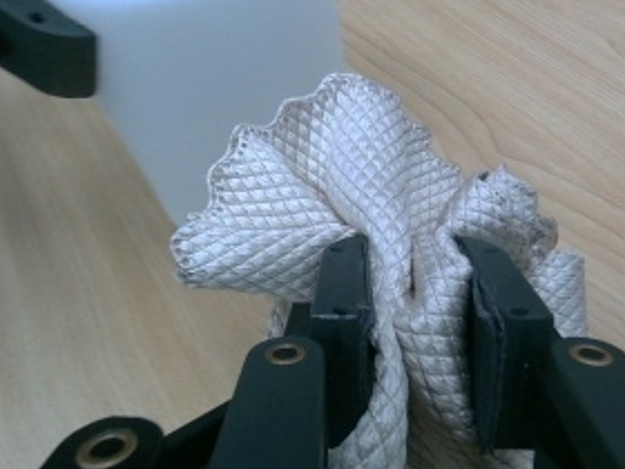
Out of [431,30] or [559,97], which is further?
[431,30]

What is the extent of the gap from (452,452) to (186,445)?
0.047 metres

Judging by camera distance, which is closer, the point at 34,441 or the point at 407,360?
the point at 407,360

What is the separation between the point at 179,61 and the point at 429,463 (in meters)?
0.114

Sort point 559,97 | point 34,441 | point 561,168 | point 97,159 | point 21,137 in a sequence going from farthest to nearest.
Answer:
point 21,137, point 97,159, point 559,97, point 561,168, point 34,441

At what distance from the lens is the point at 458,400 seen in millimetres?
81

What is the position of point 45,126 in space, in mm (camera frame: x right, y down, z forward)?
(-151, -62, 296)

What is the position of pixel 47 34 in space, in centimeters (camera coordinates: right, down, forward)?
(-5.8, -4.4, 11.6)

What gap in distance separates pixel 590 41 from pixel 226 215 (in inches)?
10.31

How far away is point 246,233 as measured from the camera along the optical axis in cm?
9.6

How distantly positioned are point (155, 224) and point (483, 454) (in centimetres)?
19.5

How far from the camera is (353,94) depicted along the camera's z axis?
104 millimetres

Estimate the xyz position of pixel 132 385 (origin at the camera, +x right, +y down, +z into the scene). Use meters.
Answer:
(-0.068, 0.058, 0.193)

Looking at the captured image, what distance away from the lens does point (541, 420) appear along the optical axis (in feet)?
0.227

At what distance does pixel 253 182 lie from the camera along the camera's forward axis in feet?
0.325

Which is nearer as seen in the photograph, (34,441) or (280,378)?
(280,378)

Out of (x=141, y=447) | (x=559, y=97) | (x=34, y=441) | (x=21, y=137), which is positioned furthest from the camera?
(x=21, y=137)

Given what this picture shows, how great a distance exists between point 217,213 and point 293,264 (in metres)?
0.019

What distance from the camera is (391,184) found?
9.7cm

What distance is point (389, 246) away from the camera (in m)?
0.094

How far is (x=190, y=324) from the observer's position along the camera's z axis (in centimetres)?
20.3

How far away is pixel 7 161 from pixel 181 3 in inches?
8.20

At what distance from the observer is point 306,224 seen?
0.323ft
